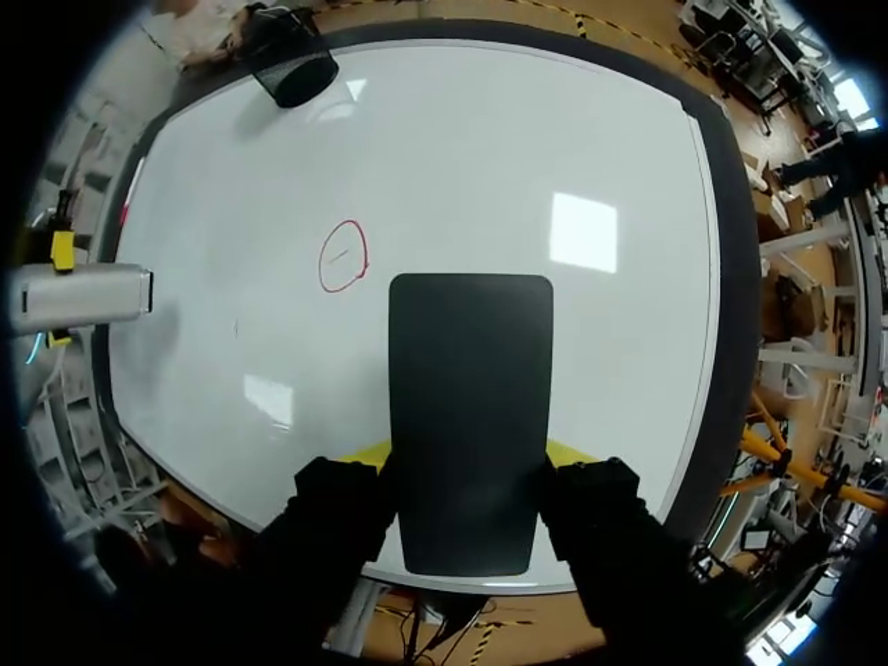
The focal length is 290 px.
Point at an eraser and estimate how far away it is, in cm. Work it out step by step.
Location: (469, 401)
Edge pixels: (391, 425), (547, 425)
Span in the image = 547 - 391 = 156 px
Real span ≈ 4.9 cm
Distance from the camera = focal length * real span / span in the image = 290 * 4.9 / 156 = 9.1 cm
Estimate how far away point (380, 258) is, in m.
0.210
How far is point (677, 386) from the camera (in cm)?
20.7
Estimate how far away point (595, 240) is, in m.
0.205
